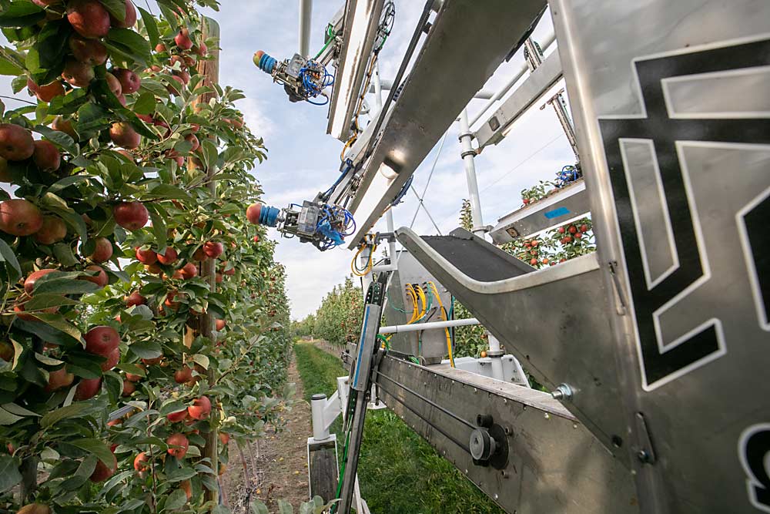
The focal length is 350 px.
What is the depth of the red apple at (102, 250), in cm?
85.9
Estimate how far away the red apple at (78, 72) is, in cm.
77.7
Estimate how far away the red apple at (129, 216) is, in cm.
85.6
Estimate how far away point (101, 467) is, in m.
0.843
